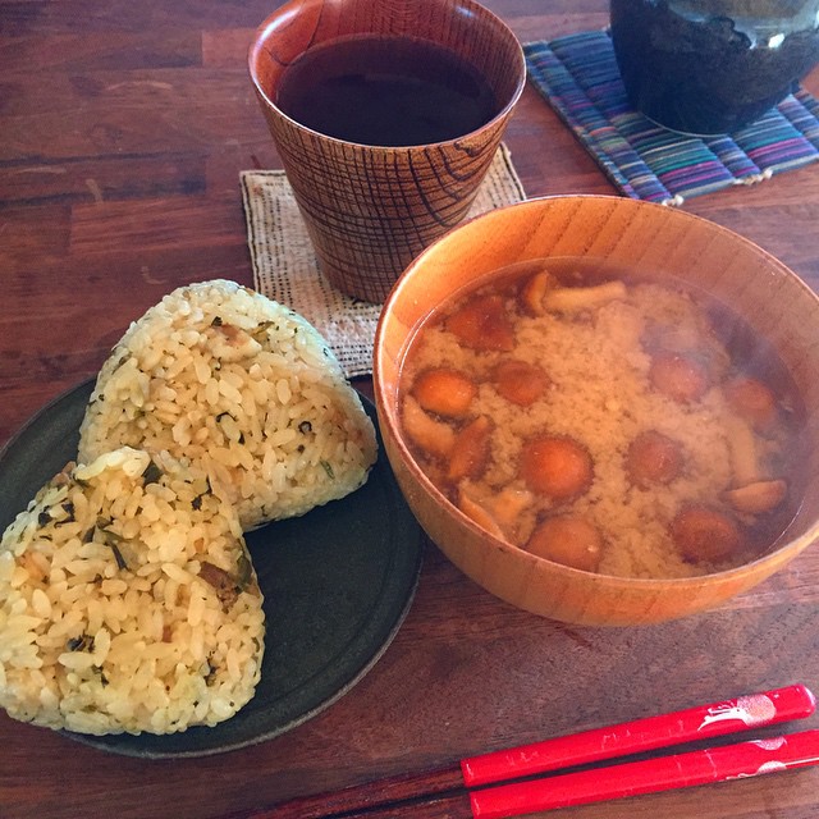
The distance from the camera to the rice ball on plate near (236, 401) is 0.31 metres.
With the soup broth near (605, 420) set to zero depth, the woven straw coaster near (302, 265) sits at 0.08 metres.
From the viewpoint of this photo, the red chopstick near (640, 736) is 0.30 metres away.
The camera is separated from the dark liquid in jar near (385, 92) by 0.37 metres.
